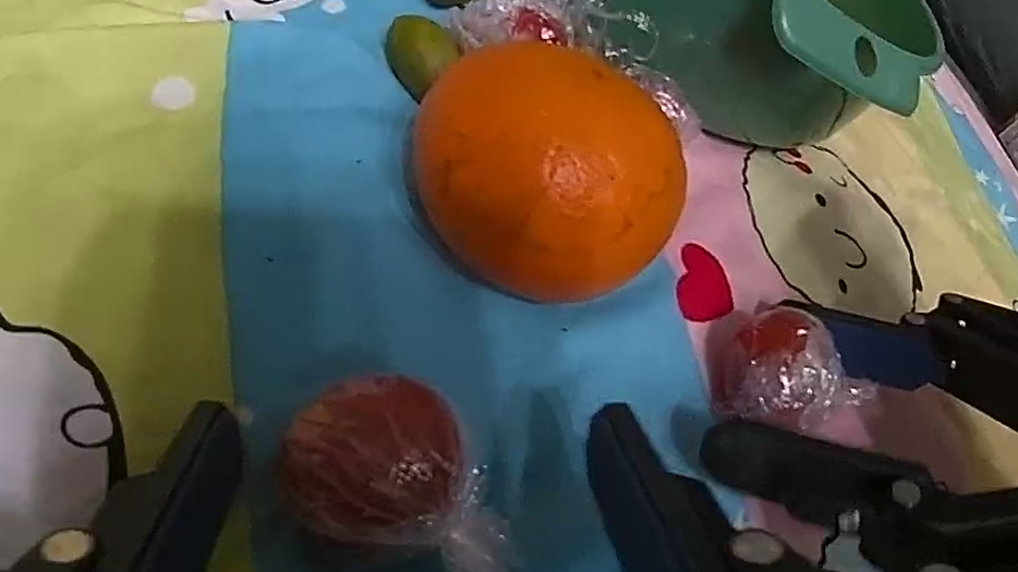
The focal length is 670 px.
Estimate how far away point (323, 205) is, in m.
0.157
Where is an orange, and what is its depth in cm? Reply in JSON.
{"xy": [545, 169], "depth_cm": 13.1}
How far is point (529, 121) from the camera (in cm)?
13.4
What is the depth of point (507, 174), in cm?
13.3
